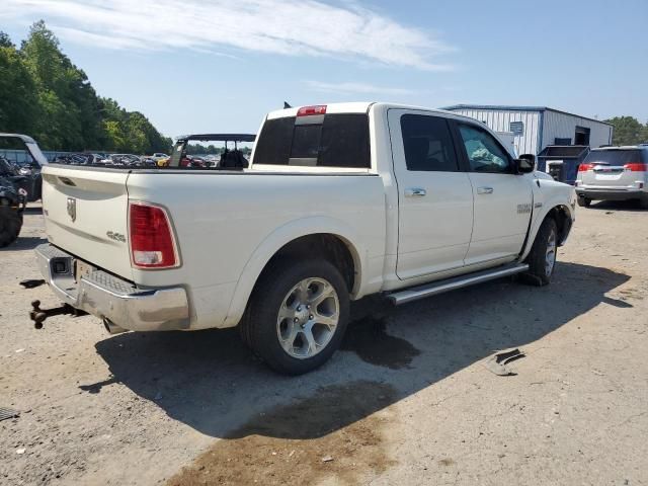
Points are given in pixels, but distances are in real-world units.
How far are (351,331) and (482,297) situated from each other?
1.98 m

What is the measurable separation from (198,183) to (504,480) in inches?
89.6

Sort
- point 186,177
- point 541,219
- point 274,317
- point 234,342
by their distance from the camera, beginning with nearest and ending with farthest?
1. point 186,177
2. point 274,317
3. point 234,342
4. point 541,219

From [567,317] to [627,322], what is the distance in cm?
54

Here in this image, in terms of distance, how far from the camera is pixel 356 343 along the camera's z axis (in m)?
4.32

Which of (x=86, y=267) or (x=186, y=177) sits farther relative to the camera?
(x=86, y=267)

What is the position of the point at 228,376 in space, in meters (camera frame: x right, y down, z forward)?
(-0.70, 0.97, 3.67)

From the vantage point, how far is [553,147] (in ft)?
73.7

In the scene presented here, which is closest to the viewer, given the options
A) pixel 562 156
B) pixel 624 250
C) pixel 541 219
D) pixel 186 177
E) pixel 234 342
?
pixel 186 177

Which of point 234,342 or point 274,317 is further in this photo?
point 234,342

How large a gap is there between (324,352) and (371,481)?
1320mm

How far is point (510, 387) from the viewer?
3549 millimetres

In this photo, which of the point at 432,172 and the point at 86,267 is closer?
the point at 86,267

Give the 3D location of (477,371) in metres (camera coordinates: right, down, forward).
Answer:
(1.17, 0.98, 3.84)

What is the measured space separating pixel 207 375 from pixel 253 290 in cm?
81

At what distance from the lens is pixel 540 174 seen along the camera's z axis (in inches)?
249

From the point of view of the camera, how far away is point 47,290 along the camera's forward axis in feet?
19.1

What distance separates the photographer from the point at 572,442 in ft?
9.43

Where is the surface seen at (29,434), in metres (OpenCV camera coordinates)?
(-1.68, 1.10, 2.88)

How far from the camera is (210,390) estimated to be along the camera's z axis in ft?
11.4

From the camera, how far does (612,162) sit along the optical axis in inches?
568

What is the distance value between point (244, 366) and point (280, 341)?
506 millimetres

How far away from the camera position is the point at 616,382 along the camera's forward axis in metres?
3.65
